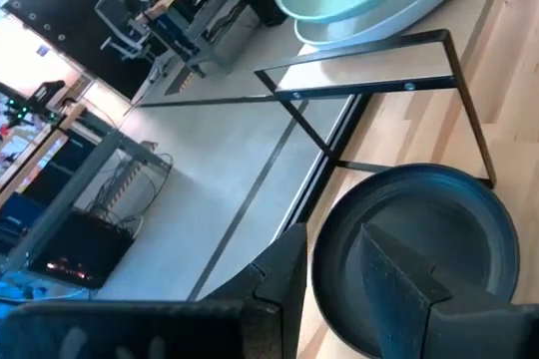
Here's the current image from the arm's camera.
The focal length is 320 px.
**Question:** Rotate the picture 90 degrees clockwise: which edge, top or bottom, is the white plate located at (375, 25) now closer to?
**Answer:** bottom

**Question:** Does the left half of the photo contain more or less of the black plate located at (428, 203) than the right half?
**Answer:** less

